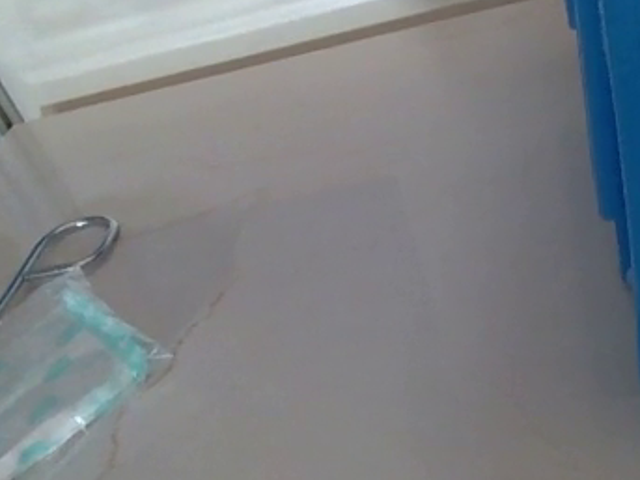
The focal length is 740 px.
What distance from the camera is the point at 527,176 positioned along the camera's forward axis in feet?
0.942

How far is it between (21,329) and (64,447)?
0.072 metres

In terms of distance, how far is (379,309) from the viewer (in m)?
0.253

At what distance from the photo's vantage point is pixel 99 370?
0.265 metres

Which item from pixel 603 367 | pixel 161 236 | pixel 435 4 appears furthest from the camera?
pixel 435 4

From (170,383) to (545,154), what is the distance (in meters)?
0.171

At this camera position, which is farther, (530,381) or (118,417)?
(118,417)

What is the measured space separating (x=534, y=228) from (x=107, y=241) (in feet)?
0.631

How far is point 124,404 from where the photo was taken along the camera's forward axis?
0.836 ft

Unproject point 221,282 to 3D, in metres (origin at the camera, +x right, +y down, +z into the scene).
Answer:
(-0.039, 0.017, 0.295)

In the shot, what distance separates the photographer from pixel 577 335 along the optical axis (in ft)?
0.706

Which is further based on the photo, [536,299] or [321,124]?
[321,124]

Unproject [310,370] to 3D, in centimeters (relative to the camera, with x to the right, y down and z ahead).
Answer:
(-0.3, 4.2, 23.9)

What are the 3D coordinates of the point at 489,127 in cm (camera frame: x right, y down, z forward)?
(7.6, -5.0, 32.5)

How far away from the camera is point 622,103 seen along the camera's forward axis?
14.6cm

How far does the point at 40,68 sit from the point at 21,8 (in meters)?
0.042

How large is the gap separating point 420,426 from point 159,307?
0.129 metres

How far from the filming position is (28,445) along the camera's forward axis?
24.7 cm

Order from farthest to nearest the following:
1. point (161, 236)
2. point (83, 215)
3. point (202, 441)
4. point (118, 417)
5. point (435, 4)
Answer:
point (435, 4), point (83, 215), point (161, 236), point (118, 417), point (202, 441)

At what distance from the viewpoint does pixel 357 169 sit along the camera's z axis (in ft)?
1.089

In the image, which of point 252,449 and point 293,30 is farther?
point 293,30

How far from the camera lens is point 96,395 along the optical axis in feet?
0.842

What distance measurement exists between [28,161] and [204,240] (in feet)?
0.614
